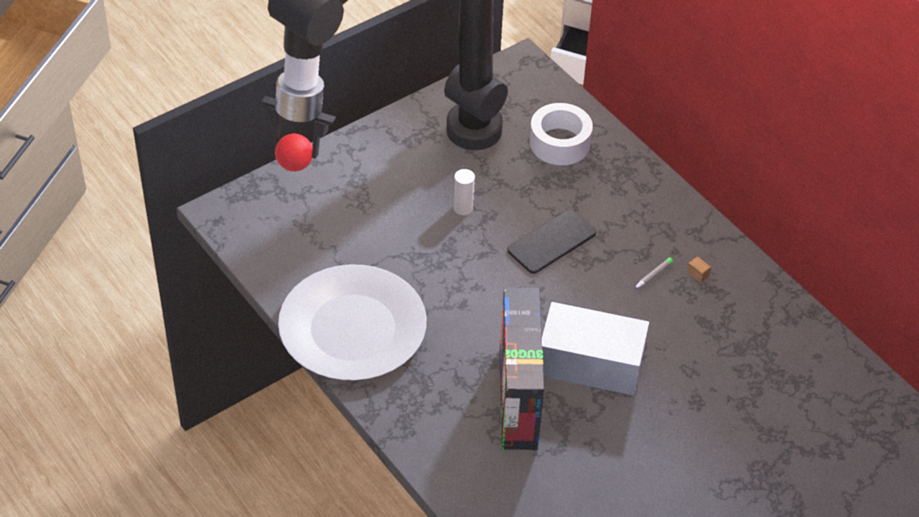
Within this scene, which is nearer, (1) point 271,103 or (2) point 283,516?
(1) point 271,103

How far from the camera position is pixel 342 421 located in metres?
3.731

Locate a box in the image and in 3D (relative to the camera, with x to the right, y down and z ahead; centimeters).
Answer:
(593, 348), at (21.2, 14.3, 279.5)

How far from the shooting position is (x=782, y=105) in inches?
122.00

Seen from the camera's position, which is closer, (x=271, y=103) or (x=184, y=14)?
(x=271, y=103)

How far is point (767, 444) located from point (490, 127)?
2.585 ft

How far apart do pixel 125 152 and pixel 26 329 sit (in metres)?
0.563

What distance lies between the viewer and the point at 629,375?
2798 millimetres

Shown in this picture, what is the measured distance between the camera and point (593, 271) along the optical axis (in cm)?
300.4

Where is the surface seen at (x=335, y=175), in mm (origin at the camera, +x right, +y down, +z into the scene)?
(-220, -147, 3134)

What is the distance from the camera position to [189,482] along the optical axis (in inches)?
142.52

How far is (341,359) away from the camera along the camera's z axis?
2862 mm

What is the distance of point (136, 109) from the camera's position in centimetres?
432.4

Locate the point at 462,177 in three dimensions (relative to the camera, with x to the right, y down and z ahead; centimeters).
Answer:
(0.6, -13.9, 302.6)

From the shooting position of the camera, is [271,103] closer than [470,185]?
Yes

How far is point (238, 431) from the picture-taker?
3.706 meters

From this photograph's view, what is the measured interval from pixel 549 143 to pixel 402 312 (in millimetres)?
442

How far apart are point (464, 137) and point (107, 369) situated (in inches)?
43.38
